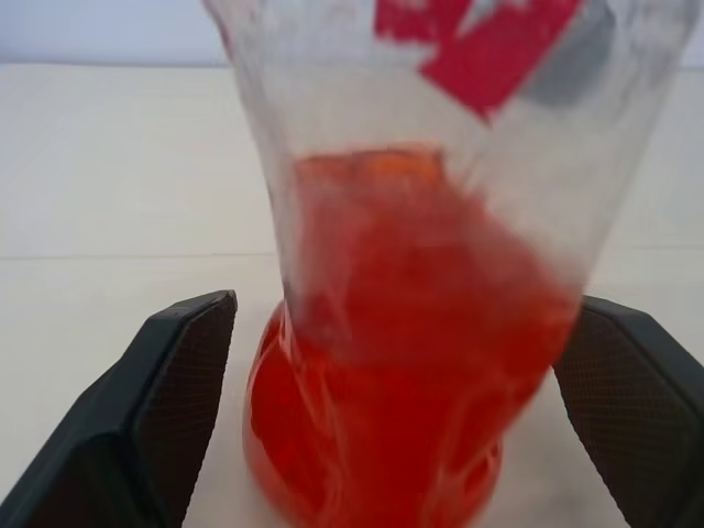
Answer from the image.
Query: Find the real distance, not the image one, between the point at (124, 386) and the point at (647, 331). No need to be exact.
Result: 83 millimeters
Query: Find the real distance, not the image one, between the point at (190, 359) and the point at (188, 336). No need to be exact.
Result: 4 millimeters
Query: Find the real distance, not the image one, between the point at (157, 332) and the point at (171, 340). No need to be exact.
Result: 3 millimeters
